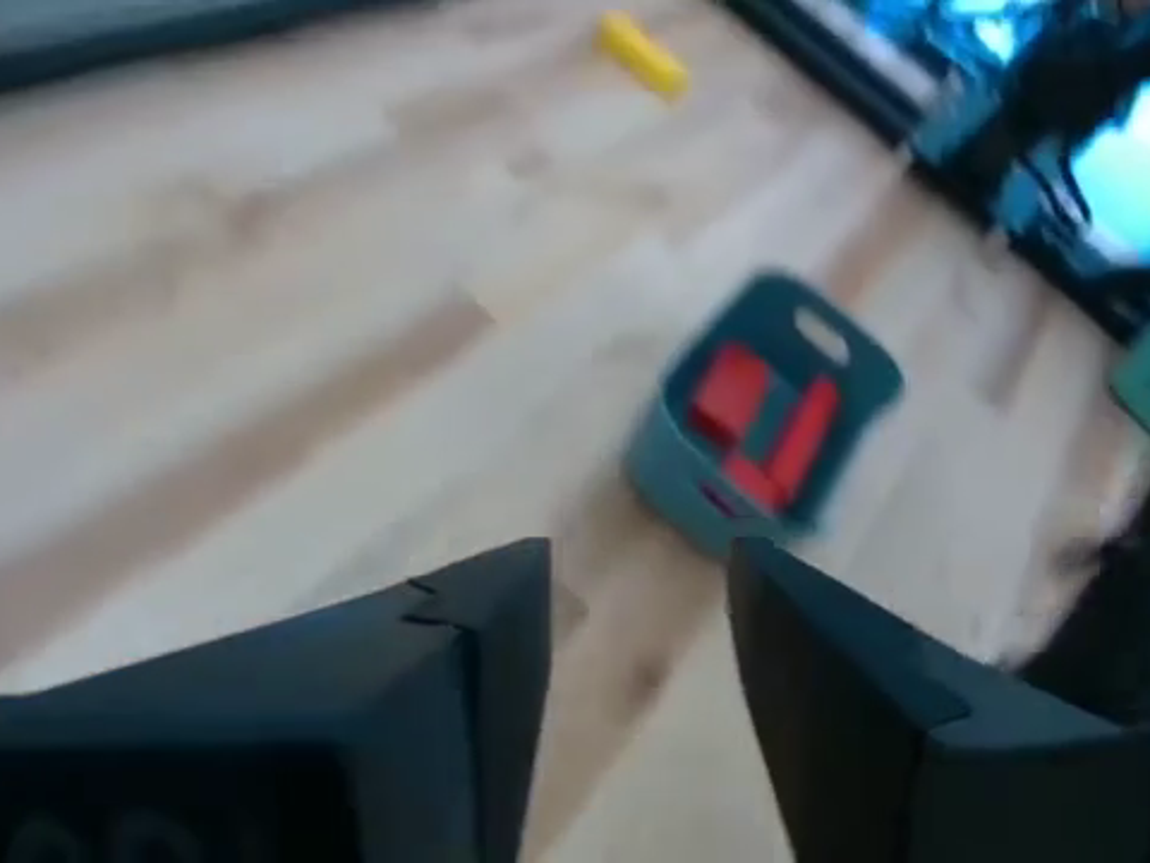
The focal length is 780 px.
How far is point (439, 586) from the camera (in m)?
0.09
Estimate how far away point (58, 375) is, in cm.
30.7
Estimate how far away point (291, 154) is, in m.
0.41
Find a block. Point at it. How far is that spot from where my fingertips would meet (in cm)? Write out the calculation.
Where the fingertips would meet: at (642, 575), depth ~ 11.0 cm
Block: at (731, 391), depth ~ 42.4 cm
Forward = object depth - fingertip depth = 42.4 - 11.0 = 31.4 cm
Right of the fingertips ~ 7.8 cm
Down from the fingertips ~ -4.5 cm
Straight-line distance = sqrt(forward**2 + right**2 + down**2) = sqrt(31.4**2 + 7.8**2 + (-4.5)**2) = 32.7 cm
